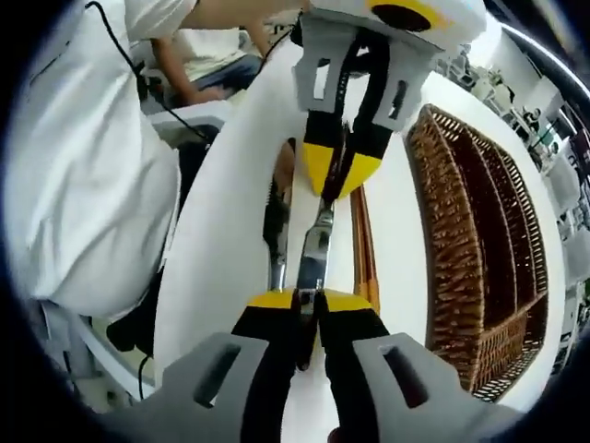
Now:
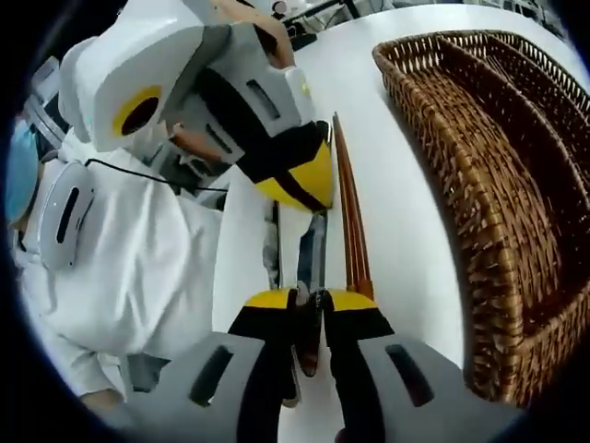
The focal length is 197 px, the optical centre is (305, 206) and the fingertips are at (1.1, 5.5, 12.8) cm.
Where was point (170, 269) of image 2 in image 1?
[101, 198]
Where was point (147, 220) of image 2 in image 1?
[103, 119]
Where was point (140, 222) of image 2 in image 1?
[93, 118]
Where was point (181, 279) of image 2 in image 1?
[114, 214]
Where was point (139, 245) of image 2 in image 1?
[80, 151]
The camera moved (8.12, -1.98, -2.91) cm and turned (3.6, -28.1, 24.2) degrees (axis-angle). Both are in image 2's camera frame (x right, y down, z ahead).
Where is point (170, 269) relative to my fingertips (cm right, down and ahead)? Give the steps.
In image 1: (101, 198)
Lens distortion: too large to triangulate
Depth ~ 21.6 cm
Right of the camera ~ -19.0 cm
Down from the camera ~ 8.9 cm
From the fingertips = (right, down, depth) - fingertips = (-19.0, 8.9, 21.6) - (1.1, 5.5, 12.8) = (-20.1, 3.4, 8.8) cm
Between the fingers? no
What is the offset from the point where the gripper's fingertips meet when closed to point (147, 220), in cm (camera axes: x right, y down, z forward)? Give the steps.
In image 1: (103, 119)
Lens distortion: too large to triangulate
Depth ~ 21.7 cm
Right of the camera ~ -23.0 cm
Down from the camera ~ 1.9 cm
From the fingertips = (right, down, depth) - fingertips = (-23.0, 1.9, 21.7) - (1.1, 5.5, 12.8) = (-24.1, -3.6, 8.9) cm
Between the fingers? no
